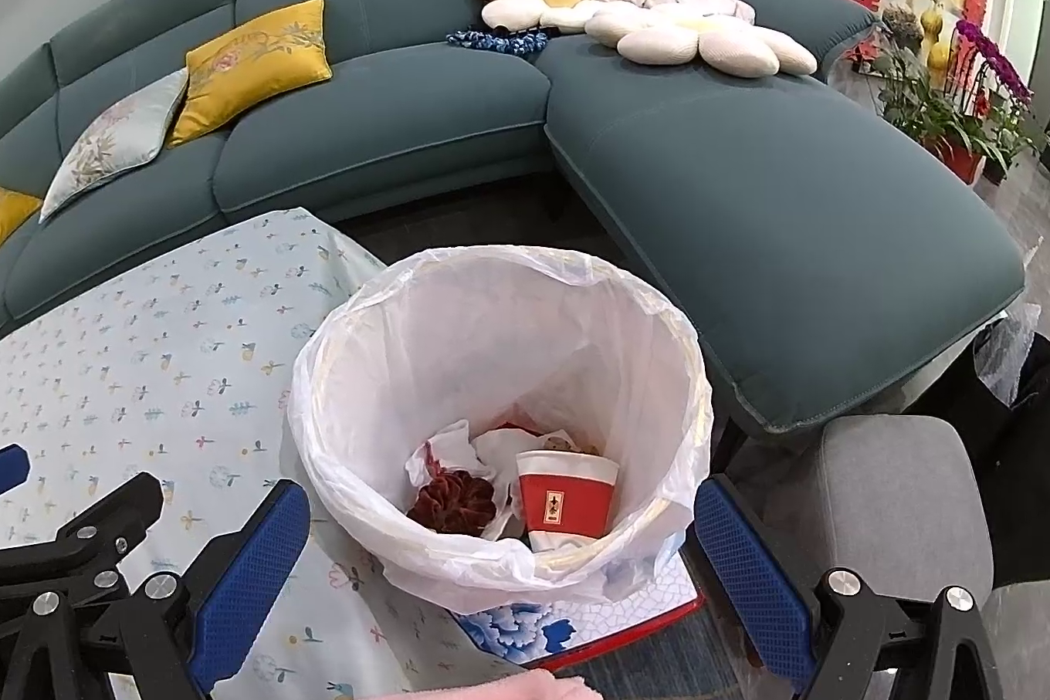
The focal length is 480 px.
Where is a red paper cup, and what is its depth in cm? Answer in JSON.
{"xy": [567, 500], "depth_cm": 38.2}
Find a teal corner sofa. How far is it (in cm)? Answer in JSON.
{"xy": [422, 117], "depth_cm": 82.7}
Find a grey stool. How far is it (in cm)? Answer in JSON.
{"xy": [901, 495], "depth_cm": 37.8}
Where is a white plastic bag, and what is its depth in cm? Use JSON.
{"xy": [500, 326], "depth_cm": 41.4}
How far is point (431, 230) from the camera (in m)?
1.179
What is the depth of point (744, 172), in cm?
53.1
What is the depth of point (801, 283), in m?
0.432
